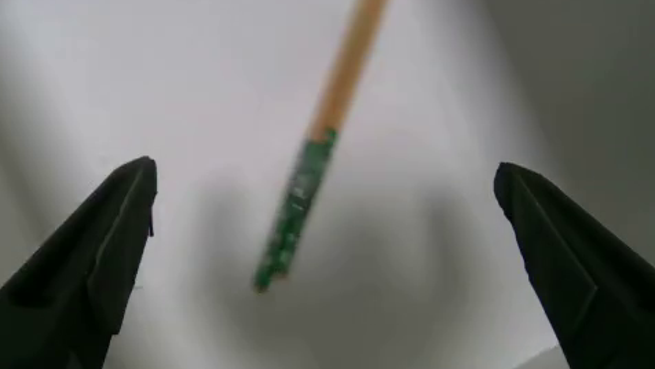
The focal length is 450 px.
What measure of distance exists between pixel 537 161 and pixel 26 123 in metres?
0.250

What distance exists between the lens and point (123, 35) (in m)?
0.206

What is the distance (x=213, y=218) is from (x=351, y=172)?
0.231 ft

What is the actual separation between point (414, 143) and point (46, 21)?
0.609 feet

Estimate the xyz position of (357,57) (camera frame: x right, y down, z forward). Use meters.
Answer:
(0.014, -0.064, 0.229)

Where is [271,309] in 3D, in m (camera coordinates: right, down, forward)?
(-0.027, 0.059, 0.212)

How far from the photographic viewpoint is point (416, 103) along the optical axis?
23.3 cm

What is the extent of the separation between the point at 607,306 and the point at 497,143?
16.2cm

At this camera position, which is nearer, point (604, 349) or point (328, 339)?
point (604, 349)

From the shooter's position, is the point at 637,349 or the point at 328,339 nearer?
the point at 637,349

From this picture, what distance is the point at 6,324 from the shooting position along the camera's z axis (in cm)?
6.8

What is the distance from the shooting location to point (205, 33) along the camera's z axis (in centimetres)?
21.5

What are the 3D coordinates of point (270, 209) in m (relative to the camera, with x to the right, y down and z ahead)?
(-0.028, 0.012, 0.216)

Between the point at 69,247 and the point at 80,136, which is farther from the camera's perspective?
the point at 80,136

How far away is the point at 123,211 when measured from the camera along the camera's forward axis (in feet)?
0.327

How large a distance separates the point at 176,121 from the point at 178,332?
99 millimetres

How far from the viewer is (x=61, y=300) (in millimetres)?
74

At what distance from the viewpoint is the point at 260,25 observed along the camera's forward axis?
0.220 m

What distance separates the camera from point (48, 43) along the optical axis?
19.8cm

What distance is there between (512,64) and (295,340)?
0.180m

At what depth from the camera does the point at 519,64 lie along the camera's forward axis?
24.3 centimetres
